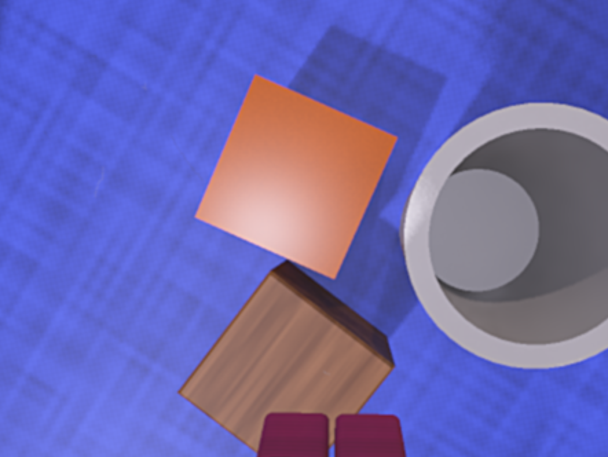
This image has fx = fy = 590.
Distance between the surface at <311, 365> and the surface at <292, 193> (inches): 1.6
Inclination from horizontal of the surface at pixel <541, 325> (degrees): 86
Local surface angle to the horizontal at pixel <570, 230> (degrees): 86
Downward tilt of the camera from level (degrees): 85
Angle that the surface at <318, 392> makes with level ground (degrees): 0
